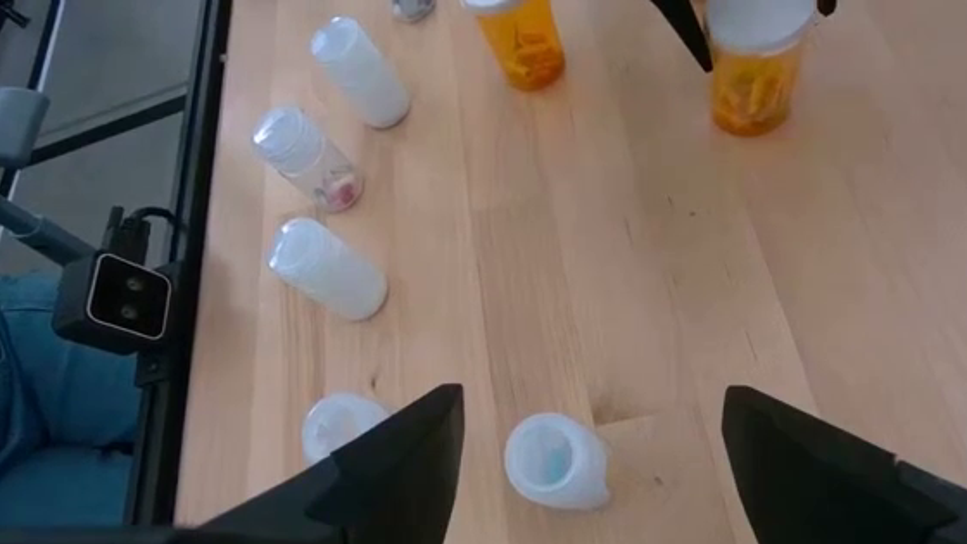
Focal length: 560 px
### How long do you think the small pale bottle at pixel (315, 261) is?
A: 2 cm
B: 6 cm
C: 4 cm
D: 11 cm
B

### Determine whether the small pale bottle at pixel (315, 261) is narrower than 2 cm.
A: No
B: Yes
A

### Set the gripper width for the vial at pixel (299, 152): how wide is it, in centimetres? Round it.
3 cm

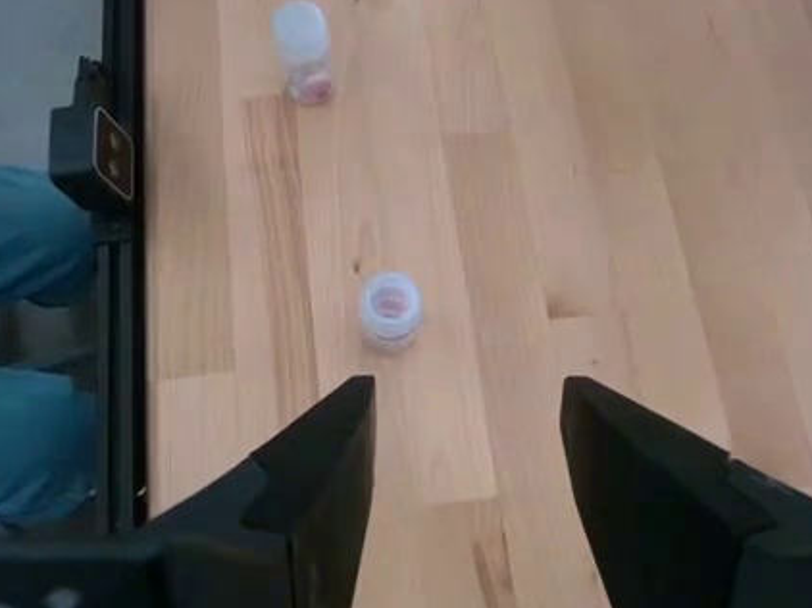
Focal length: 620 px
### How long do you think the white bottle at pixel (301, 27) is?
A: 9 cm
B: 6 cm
B

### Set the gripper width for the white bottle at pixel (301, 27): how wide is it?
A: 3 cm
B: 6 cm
A

